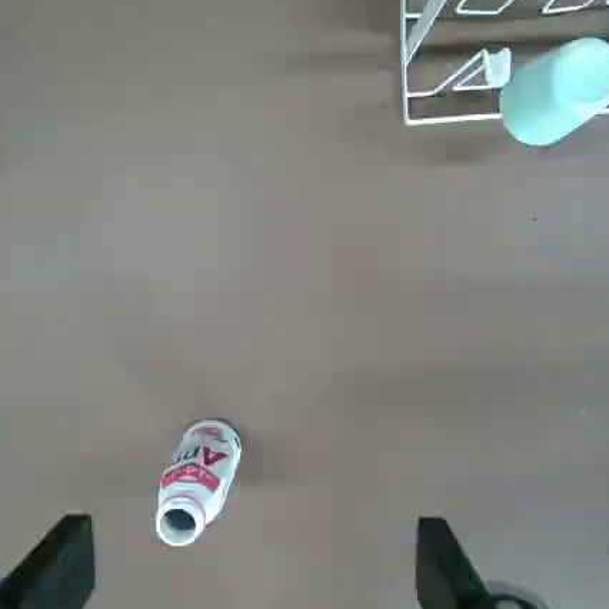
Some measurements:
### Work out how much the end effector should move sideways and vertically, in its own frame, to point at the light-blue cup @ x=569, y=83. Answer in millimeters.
Right by 220 millimeters / up by 217 millimeters.

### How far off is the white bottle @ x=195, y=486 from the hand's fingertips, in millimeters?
About 332 millimeters.

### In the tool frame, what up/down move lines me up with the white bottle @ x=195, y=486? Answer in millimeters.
Down by 110 millimeters.

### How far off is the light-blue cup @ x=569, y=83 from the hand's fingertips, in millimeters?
About 432 millimeters.

